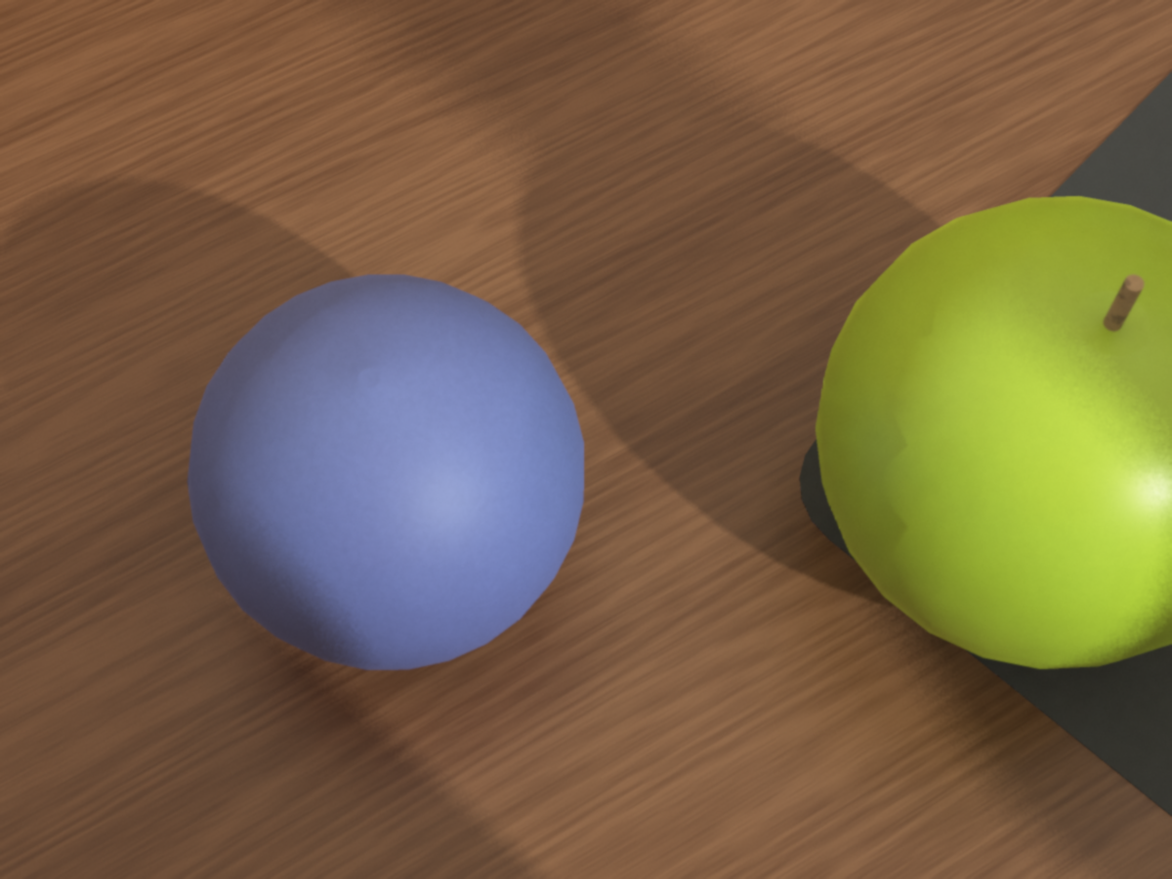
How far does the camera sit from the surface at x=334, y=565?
238 millimeters
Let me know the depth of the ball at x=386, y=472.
235 millimeters
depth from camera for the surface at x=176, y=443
298 millimeters
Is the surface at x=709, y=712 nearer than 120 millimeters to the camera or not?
No
